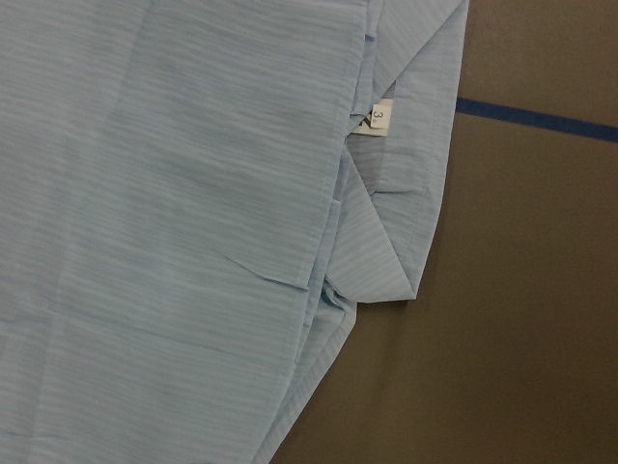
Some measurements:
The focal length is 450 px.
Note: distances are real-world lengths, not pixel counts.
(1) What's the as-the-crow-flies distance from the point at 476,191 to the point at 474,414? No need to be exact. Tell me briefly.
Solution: Estimated: 139 mm.
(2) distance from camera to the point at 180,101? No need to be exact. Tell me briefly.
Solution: It's about 289 mm away.
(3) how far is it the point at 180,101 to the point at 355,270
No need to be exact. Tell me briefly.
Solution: Close to 156 mm.
